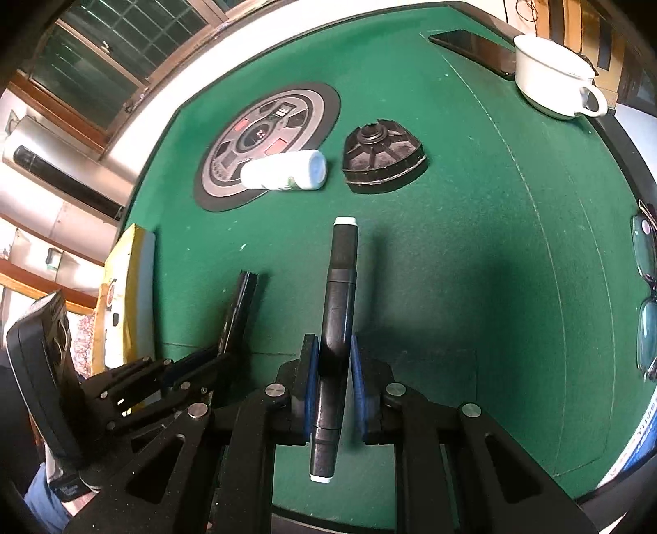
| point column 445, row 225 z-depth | 148 millimetres. |
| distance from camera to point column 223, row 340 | 169 millimetres. |
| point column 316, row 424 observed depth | 104 millimetres. |
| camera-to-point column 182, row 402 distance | 115 millimetres. |
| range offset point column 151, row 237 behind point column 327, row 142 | 89 millimetres. |
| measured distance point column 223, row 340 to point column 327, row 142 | 195 millimetres. |
